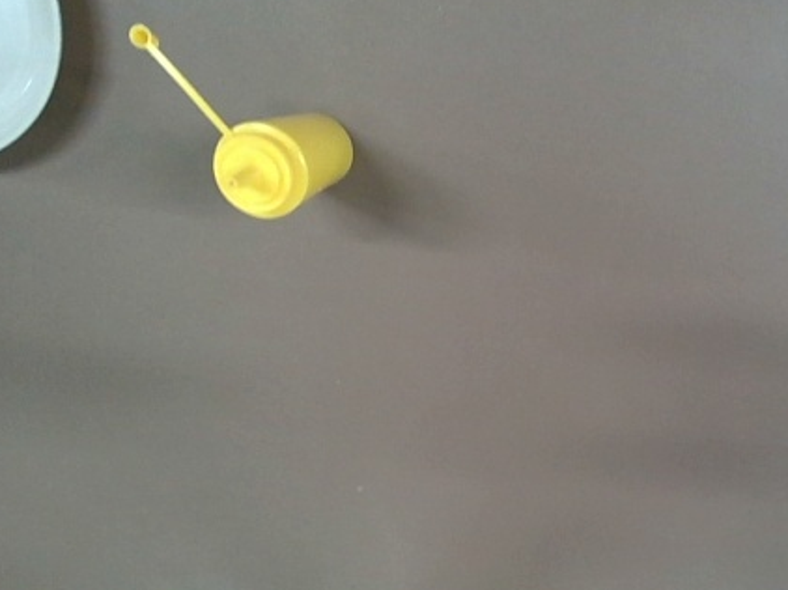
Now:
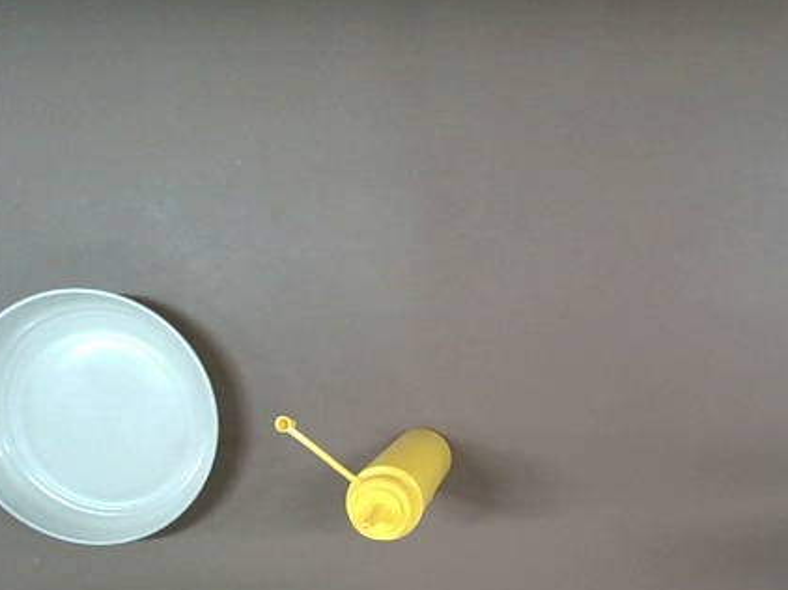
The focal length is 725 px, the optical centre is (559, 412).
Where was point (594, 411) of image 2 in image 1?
[525, 142]
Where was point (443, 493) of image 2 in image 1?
[336, 197]
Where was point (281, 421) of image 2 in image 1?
[137, 31]
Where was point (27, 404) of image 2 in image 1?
out of view
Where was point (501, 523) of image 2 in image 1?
[396, 247]
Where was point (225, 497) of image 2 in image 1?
[67, 142]
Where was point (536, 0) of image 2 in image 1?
out of view
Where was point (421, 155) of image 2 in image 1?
out of view
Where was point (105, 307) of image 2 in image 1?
out of view
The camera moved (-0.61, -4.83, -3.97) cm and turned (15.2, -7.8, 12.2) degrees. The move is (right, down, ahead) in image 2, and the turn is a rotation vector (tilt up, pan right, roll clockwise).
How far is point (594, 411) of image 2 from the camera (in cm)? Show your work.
Match in image 1: (525, 142)
Lens distortion: small
Without the rotation = (525, 142) rotated by (-15.2, 7.8, -12.2) degrees = (590, 347)
Disparity in y = 347 - 411 = -64 px
Pixels from centre = 347 - 412 = -65 px
Depth = (focal length * move down - pixels from centre * move ahead) / disparity = (725 * (-4.83) - (-65) * (-3.97)) / (-64) = (-3501.75 - 258.05) / (-64) = -3759.8 / (-64) = 58.7 cm
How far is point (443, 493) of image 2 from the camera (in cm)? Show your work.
Match in image 1: (336, 197)
Lens distortion: small
Without the rotation = (336, 197) rotated by (-15.2, 7.8, -12.2) degrees = (428, 436)
Disparity in y = 436 - 493 = -57 px
Pixels from centre = 436 - 412 = 24 px
Depth = (focal length * move down - pixels from centre * move ahead) / disparity = (725 * (-4.83) - 24 * (-3.97)) / (-57) = (-3501.75 - (-95.28)) / (-57) = -3406.47 / (-57) = 59.8 cm
